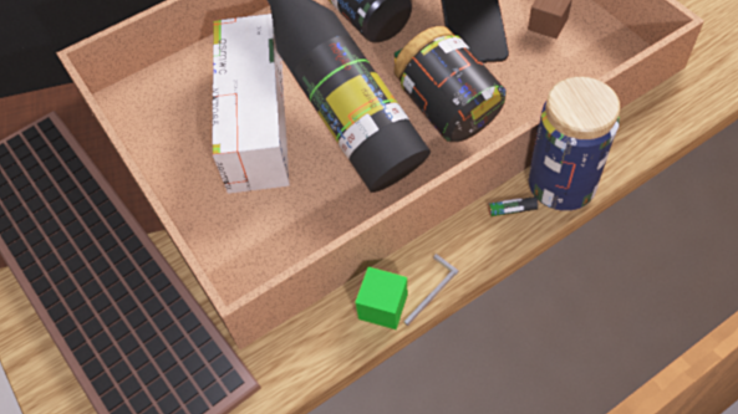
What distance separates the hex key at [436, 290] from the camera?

It's about 755 millimetres away.

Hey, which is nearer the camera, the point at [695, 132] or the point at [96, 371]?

Going with the point at [96, 371].

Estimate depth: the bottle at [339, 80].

Somewhere near 777 millimetres.

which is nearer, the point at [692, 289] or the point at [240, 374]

The point at [240, 374] sits closer.

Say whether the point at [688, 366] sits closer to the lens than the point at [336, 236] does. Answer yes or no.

yes

